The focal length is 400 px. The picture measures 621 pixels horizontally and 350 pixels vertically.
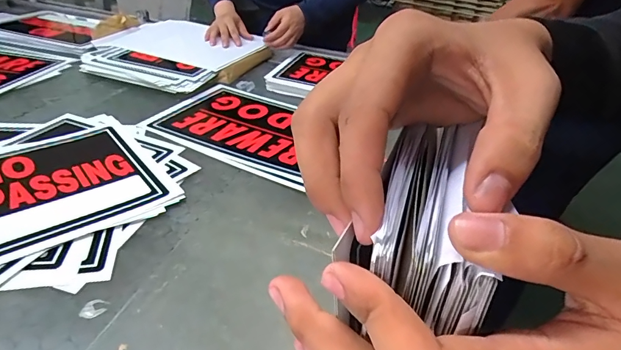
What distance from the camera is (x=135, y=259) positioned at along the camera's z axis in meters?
0.46

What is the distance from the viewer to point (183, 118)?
751 millimetres

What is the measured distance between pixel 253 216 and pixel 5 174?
14.02 inches

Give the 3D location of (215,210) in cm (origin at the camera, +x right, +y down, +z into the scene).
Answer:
(-12.9, 4.8, 54.3)

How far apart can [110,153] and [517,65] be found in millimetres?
596

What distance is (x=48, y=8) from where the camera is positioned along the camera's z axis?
4.225 ft

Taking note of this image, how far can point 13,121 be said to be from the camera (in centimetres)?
69.1

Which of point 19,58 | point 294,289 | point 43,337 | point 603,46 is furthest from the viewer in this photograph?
point 19,58

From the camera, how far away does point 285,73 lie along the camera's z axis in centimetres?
93.4

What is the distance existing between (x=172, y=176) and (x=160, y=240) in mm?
134

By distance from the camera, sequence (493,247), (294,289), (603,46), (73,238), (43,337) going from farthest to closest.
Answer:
(73,238), (43,337), (603,46), (294,289), (493,247)

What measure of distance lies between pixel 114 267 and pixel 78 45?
816 millimetres

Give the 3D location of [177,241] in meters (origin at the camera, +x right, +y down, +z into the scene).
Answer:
(-0.161, 0.080, 0.483)

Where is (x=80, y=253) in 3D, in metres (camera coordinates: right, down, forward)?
(-0.260, 0.089, 0.451)

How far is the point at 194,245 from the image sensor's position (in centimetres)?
48.1

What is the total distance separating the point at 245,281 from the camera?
44.2cm

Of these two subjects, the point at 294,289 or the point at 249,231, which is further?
the point at 249,231

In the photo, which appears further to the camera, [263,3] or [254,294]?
[263,3]

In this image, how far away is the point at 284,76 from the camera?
92.2cm

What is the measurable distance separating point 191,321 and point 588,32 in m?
0.40

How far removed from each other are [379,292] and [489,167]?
0.06 m

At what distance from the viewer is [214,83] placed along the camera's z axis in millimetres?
882
